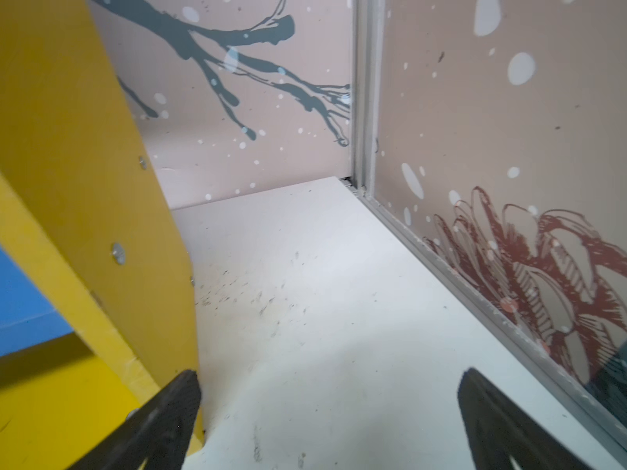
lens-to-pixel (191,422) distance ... 93 millimeters
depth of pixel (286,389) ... 218 millimeters
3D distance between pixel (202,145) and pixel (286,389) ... 375 millimeters
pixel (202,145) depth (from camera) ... 443 millimeters
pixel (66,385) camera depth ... 224 millimeters
